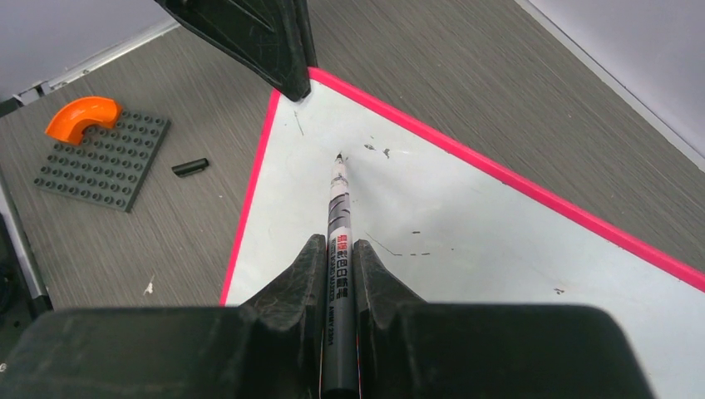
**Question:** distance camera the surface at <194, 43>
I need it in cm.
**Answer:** 50 centimetres.

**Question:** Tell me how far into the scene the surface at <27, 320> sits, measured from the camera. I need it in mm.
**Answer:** 381 millimetres.

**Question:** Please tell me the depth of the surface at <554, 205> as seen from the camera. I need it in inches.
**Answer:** 6 inches.

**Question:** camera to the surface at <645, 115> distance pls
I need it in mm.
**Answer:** 440 millimetres.

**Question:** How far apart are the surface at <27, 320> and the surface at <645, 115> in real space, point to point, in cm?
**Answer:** 75 centimetres.

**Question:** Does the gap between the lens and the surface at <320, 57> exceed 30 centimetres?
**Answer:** Yes.

